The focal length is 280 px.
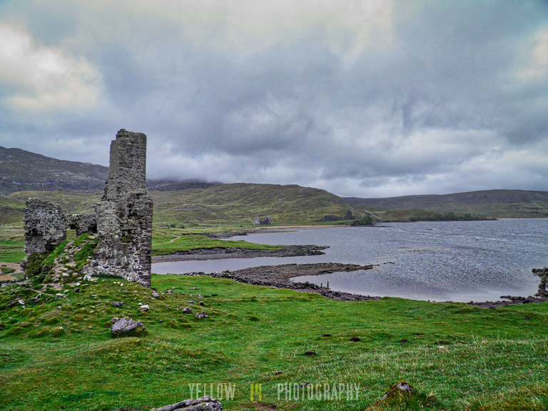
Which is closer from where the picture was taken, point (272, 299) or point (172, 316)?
point (172, 316)

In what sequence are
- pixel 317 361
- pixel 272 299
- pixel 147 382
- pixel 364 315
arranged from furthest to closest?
pixel 272 299 > pixel 364 315 > pixel 317 361 > pixel 147 382

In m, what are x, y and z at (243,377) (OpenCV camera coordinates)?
(-1.46, 8.32, 13.28)

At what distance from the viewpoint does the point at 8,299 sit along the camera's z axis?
2020cm

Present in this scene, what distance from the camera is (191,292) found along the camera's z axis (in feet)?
121

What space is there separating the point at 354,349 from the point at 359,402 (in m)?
10.6

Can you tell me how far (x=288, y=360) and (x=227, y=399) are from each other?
615 centimetres

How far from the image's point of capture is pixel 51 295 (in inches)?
808

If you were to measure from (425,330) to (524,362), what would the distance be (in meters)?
13.7

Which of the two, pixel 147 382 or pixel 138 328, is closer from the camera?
pixel 147 382

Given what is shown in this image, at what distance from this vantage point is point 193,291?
38562 millimetres

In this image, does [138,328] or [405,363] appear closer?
[405,363]

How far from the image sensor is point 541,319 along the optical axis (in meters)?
28.2

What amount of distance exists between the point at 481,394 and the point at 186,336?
1639cm

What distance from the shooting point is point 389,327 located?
25.5 metres

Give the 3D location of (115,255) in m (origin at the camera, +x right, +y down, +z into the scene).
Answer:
(-14.92, 4.73, 25.86)

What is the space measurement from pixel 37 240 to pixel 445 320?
45370 mm

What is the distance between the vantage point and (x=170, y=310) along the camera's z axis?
2245cm

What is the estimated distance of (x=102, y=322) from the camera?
17.6 metres

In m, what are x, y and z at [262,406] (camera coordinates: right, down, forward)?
(-0.38, 6.94, 9.51)

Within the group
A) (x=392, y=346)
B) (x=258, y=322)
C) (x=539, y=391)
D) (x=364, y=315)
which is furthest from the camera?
(x=364, y=315)

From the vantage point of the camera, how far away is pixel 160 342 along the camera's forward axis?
15.4 m

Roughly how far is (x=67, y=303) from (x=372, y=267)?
75267mm
